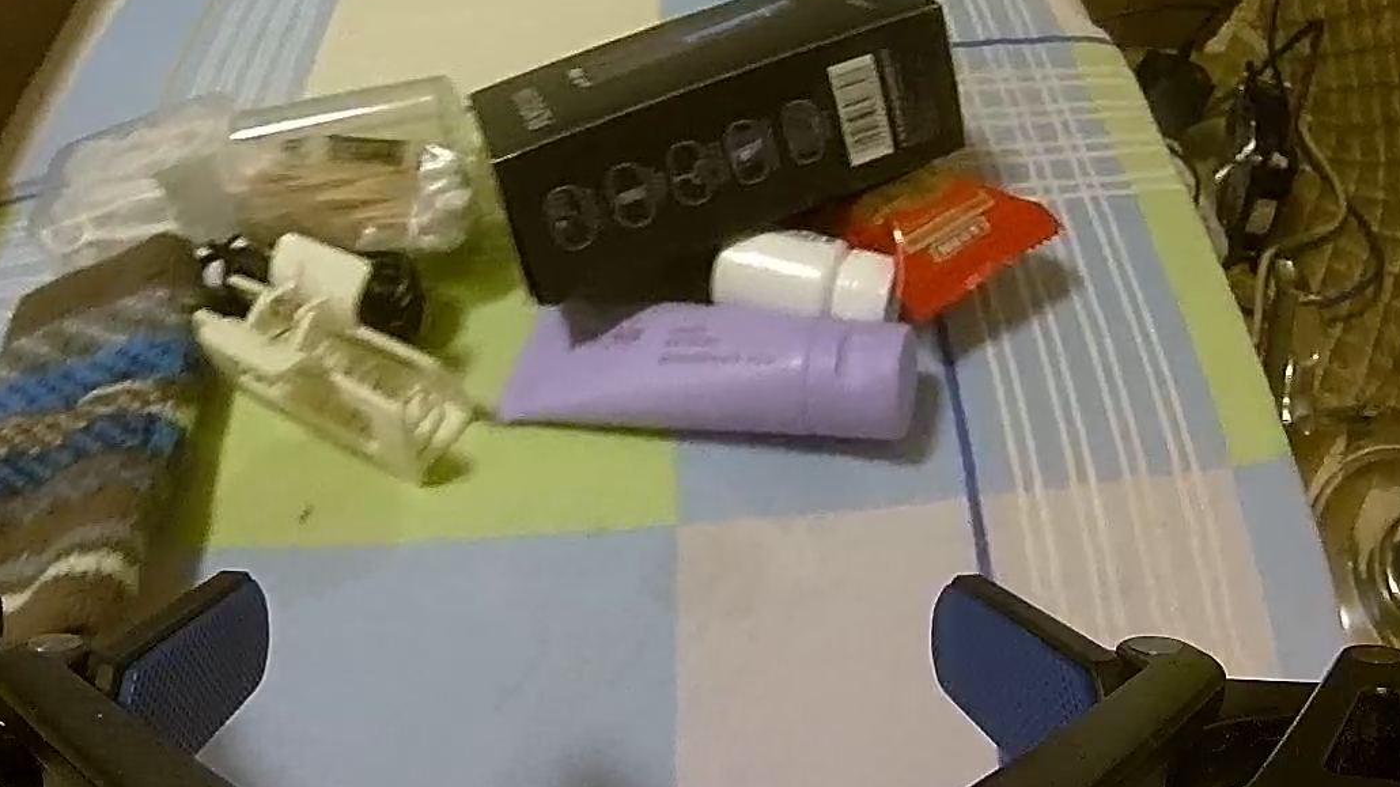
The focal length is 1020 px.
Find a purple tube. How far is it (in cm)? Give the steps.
Pixel: (727, 370)
Opposite edges: (704, 430), (710, 306)
Size in the image = √((710 - 704)² + (430 - 306)²) = 124 px
Actual size ≈ 3.2 cm
Distance from the camera = focal length × actual size / size in the image = 1020 × 3.2 / 124 = 26.3 cm
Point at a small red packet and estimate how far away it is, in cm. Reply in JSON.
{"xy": [954, 229], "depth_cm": 25.1}
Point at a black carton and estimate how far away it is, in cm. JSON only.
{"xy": [683, 136], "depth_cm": 24.9}
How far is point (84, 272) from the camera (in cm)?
31.4
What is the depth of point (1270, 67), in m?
0.68
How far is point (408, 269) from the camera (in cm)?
29.0
